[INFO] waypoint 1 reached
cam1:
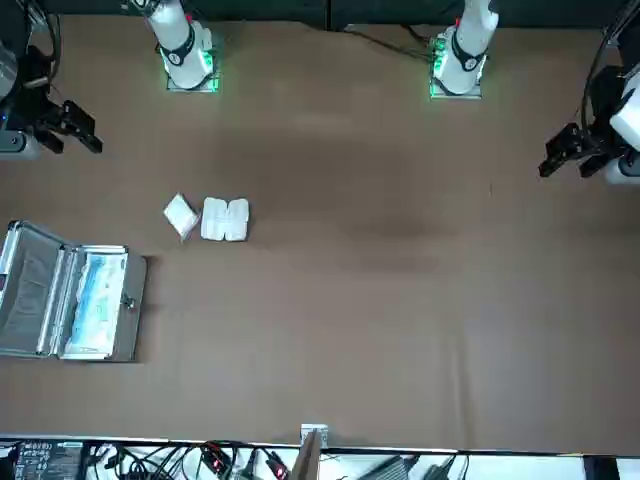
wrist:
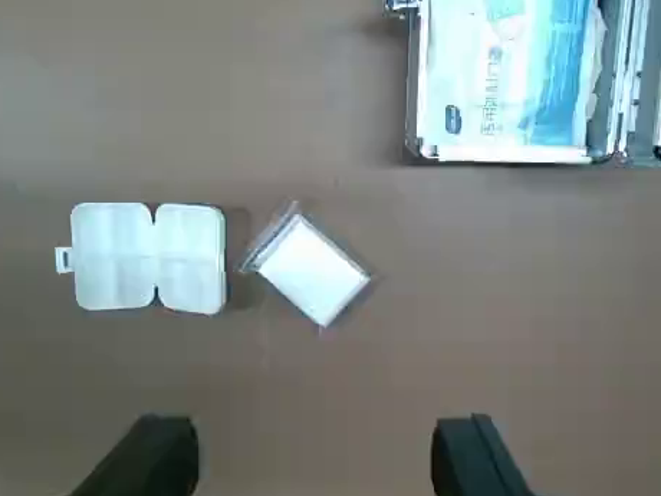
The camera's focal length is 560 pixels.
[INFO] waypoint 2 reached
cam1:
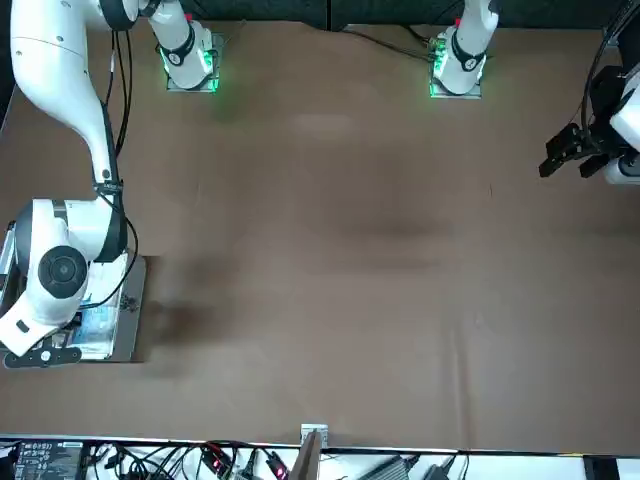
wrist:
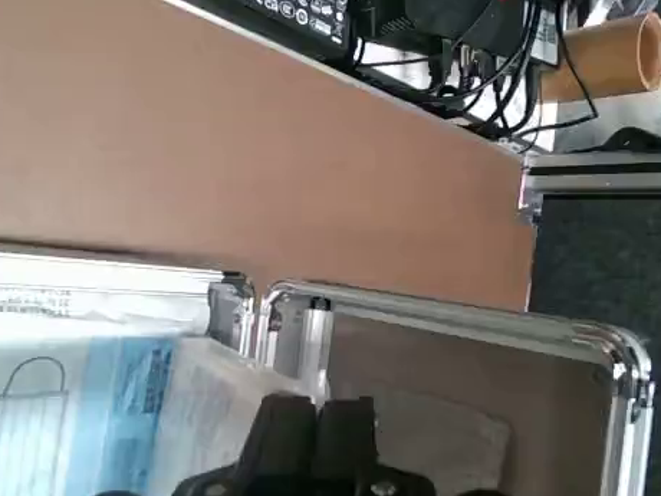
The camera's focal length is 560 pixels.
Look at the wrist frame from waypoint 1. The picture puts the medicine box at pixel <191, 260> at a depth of 57 centimeters.
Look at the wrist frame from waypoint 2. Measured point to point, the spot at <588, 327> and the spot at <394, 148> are 35 centimeters apart.
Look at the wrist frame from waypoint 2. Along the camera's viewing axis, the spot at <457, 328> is 22 centimeters out.
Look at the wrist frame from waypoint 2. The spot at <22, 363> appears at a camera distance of 22 centimeters.
